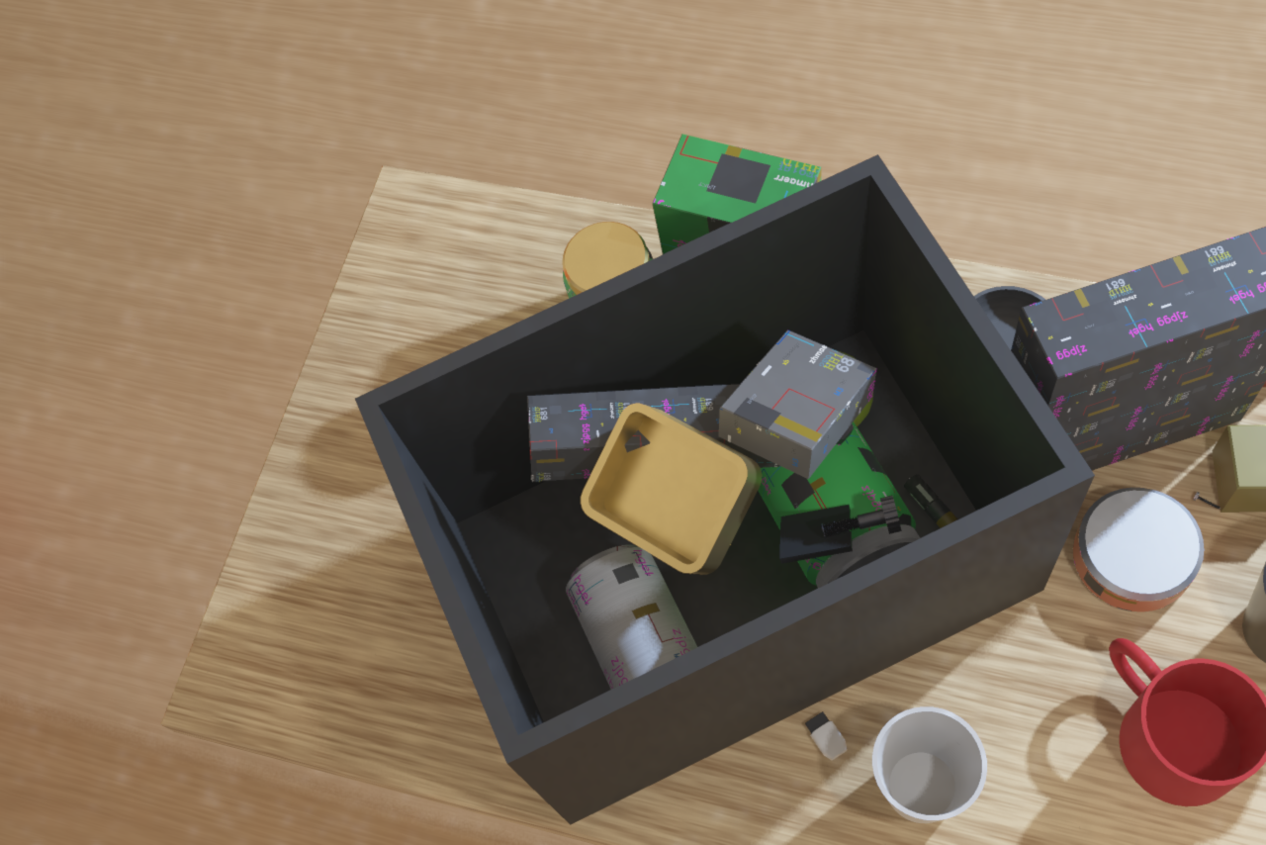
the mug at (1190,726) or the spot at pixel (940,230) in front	the mug at (1190,726)
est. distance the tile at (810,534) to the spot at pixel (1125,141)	132cm
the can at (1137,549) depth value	100cm
